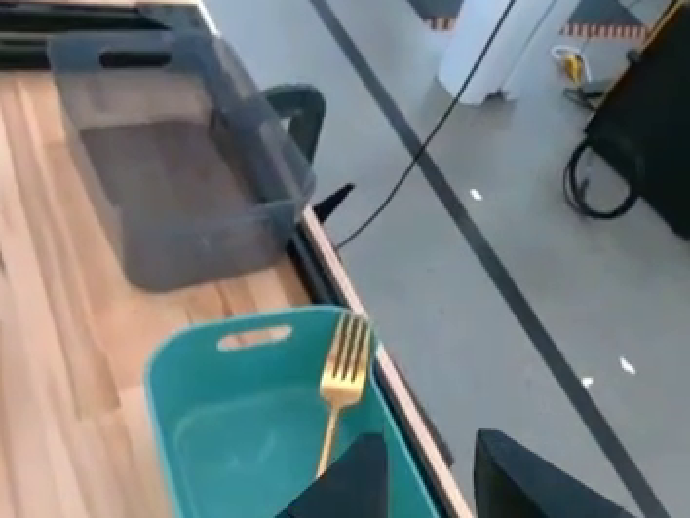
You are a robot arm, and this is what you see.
the gold fork located at (342, 367) sideways distance from gripper: left by 3.3 cm
the gold fork located at (342, 367) distance from viewpoint: 39.5 cm
